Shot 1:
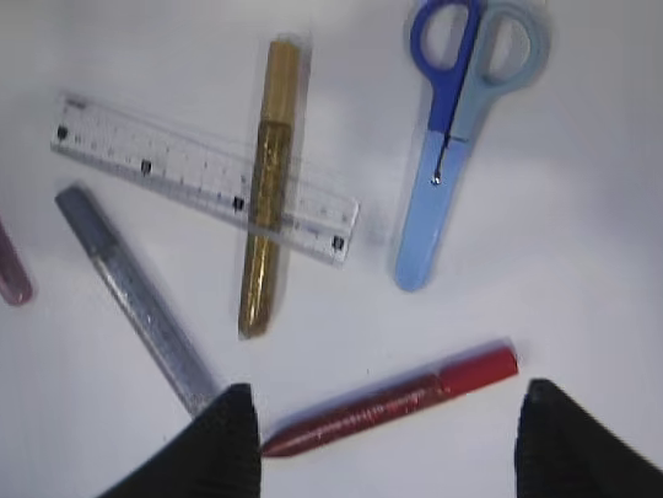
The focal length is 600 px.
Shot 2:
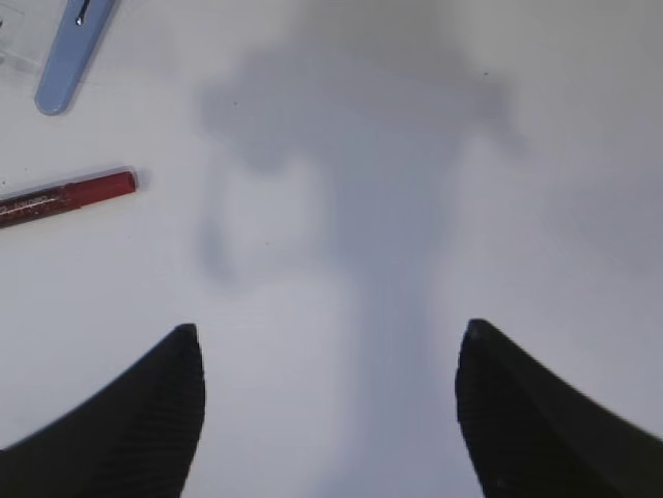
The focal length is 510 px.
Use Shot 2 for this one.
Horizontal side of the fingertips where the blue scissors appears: left
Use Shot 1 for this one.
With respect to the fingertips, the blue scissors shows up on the right side of the frame.
